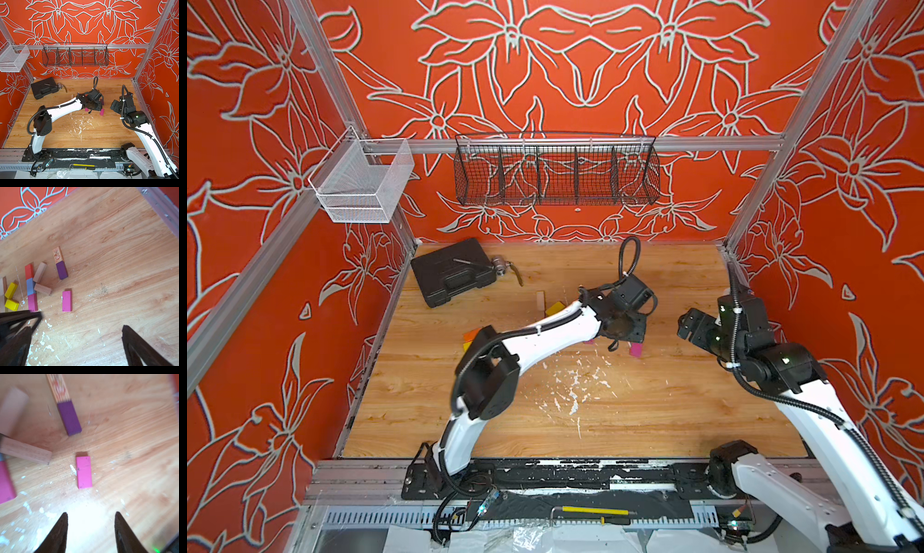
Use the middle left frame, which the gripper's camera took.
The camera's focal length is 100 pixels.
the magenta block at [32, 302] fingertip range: 0.324 m
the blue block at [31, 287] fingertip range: 0.345 m
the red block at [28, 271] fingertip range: 0.381 m
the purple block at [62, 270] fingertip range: 0.280 m
